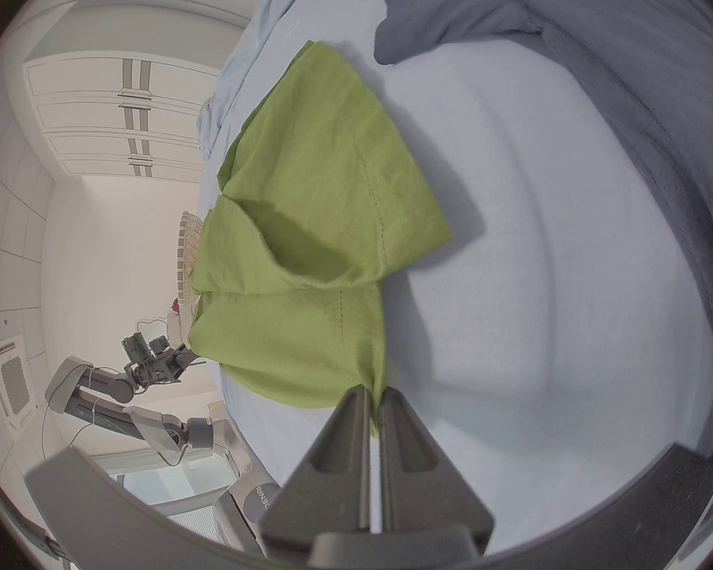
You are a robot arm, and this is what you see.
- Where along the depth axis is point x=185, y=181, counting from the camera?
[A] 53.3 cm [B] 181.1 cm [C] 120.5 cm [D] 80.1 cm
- [B]
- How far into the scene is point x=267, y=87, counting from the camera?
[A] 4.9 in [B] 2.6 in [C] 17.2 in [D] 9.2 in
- [D]
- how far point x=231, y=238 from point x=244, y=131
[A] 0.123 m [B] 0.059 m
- [A]
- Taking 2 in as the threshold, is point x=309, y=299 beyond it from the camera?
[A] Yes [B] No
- [A]
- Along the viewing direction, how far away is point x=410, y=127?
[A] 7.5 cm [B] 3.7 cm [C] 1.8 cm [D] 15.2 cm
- [A]
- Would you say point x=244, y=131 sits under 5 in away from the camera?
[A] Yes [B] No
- [B]
